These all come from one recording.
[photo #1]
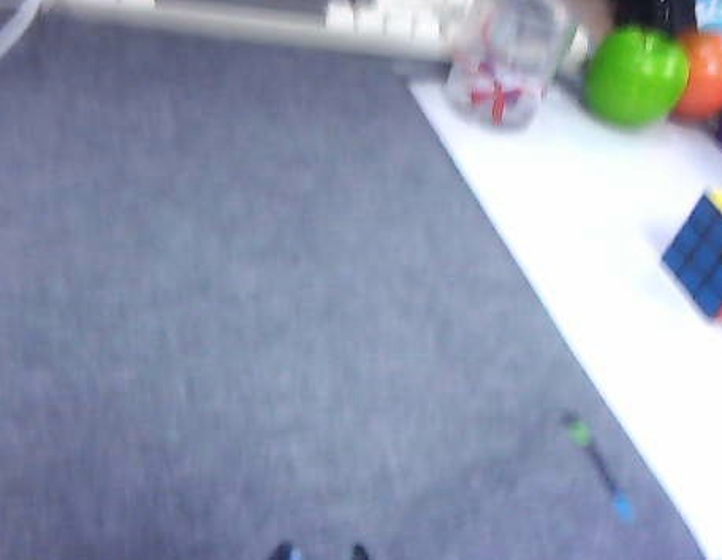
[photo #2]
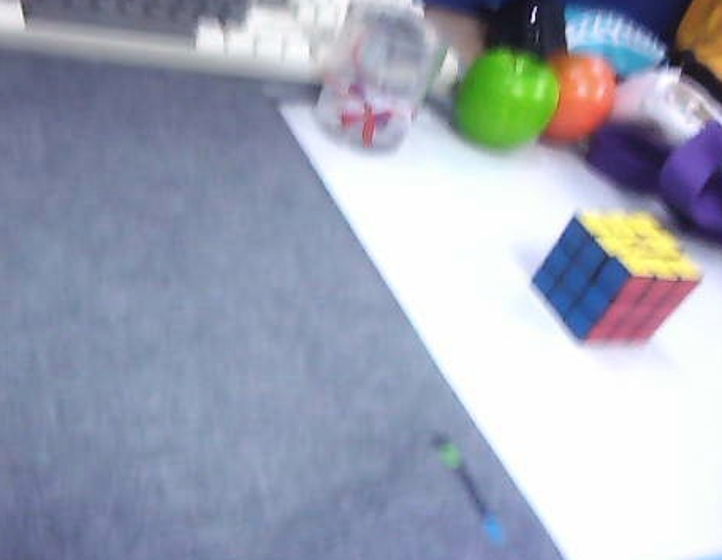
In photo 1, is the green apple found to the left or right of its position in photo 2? right
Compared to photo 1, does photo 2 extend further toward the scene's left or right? right
